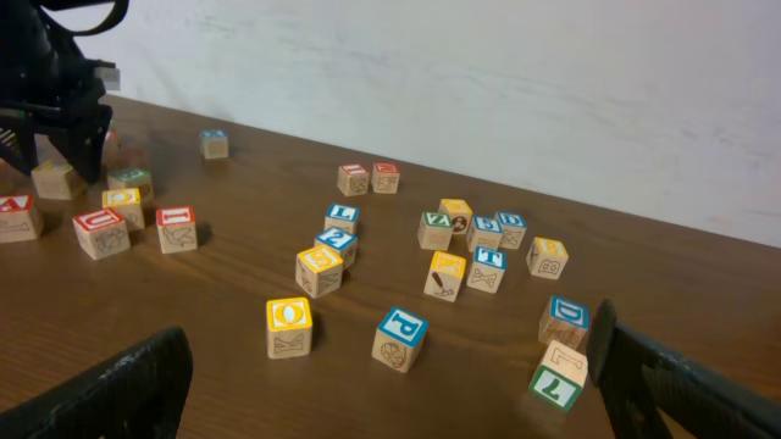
Q: Would the robot find the numbered cube seen at (x=399, y=334) narrow enough for its fingers, which open to 21 mm? Answer in JSON.
A: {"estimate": false}
Q: Reply with right or left: which side of the numbered cube seen at (x=399, y=334) is the green block seen at (x=552, y=385) on in the image? Answer in JSON.
A: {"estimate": "right"}
